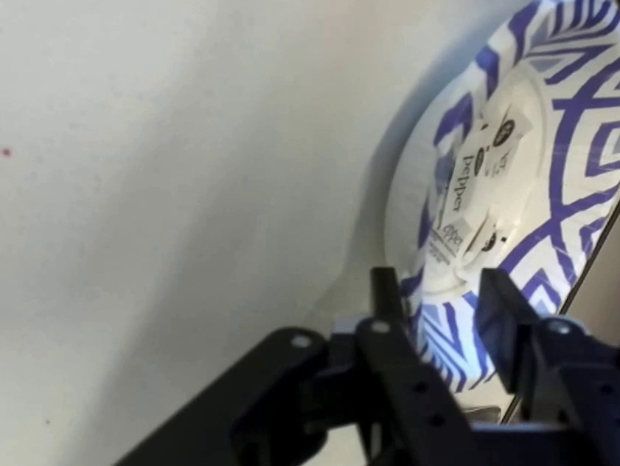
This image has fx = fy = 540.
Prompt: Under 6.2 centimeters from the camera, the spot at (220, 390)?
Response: nope

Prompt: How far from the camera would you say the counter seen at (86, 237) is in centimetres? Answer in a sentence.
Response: The counter seen at (86, 237) lies at roughly 12.4 centimeters from the camera.

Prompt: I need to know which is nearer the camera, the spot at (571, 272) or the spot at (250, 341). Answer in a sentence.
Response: Comparing the spot at (571, 272) with the spot at (250, 341), the nearer to the camera is the spot at (250, 341).

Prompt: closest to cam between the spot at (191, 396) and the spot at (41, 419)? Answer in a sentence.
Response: Of the spot at (41, 419) and the spot at (191, 396), the one nearer the lens is the spot at (41, 419).

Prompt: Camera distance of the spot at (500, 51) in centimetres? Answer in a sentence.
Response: From the lens, the spot at (500, 51) is about 15.3 centimeters away.

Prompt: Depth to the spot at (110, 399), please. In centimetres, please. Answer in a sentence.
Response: The spot at (110, 399) sits 14.3 centimeters from the camera.

